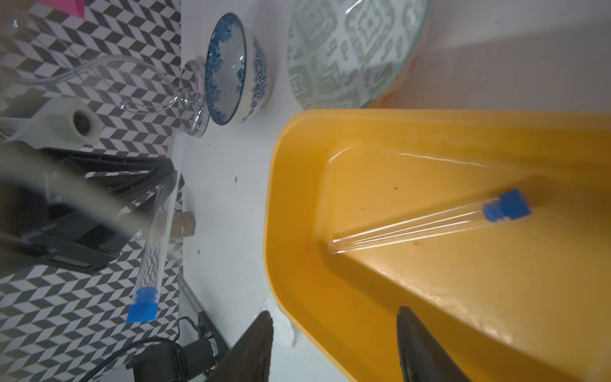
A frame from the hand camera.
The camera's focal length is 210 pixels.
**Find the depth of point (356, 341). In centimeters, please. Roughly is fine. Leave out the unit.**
17

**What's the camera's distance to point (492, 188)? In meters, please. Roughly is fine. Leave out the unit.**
0.13

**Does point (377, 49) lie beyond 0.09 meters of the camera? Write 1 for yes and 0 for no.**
1

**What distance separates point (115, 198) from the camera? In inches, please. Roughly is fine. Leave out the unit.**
6

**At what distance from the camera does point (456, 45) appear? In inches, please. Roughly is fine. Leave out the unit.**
6

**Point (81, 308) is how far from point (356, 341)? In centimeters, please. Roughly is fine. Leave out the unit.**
75

